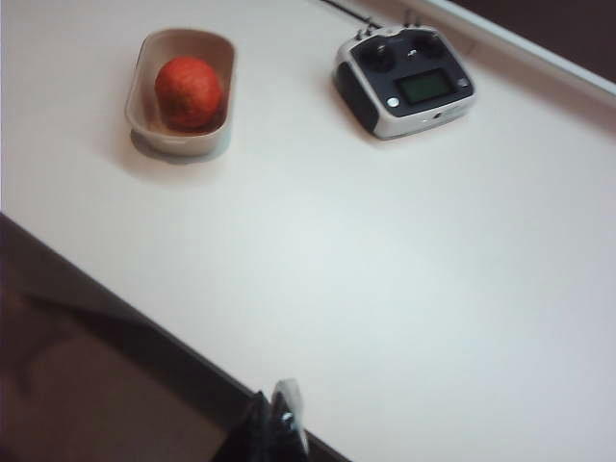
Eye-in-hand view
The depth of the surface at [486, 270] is 19.7 inches.
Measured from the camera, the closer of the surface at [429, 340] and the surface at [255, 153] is the surface at [429, 340].
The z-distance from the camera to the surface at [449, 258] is 19.7 inches.
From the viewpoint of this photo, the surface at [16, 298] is 42.4 inches away.
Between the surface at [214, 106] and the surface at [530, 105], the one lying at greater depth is the surface at [530, 105].
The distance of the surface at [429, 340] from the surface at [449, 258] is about 4.1 inches.
